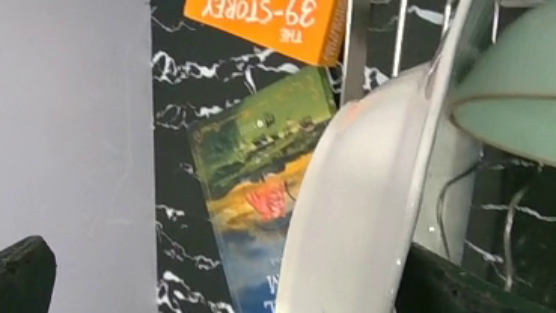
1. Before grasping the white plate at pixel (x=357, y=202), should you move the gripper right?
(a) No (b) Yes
b
